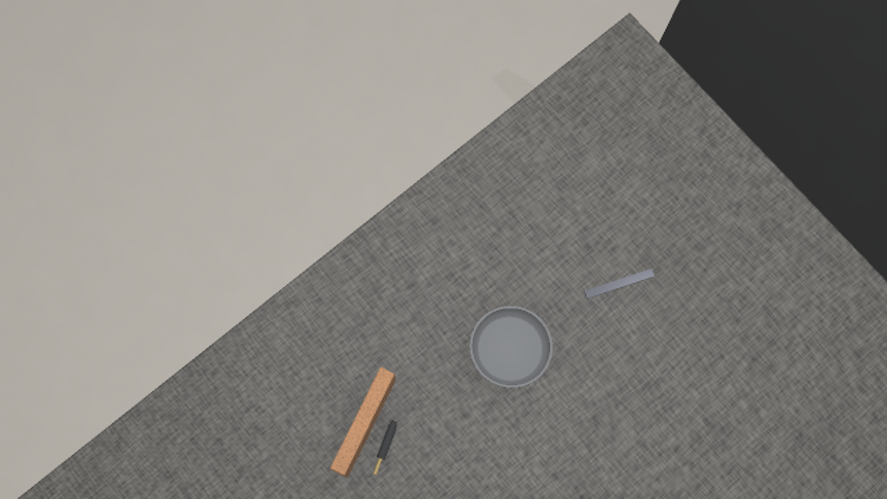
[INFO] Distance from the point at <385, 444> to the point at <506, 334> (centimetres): 17.4
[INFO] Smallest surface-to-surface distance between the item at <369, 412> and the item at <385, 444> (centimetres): 1.4
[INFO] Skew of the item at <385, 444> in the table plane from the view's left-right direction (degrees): 70
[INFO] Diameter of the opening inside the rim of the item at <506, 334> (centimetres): 8.3
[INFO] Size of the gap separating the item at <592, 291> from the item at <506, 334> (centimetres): 5.9
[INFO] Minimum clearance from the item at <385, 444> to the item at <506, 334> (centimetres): 10.1
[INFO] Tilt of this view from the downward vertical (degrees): 14
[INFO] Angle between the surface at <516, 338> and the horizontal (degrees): 0
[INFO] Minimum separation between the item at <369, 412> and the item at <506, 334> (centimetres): 8.3
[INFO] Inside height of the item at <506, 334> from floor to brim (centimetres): 1.5
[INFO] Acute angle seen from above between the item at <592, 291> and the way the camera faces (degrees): 67
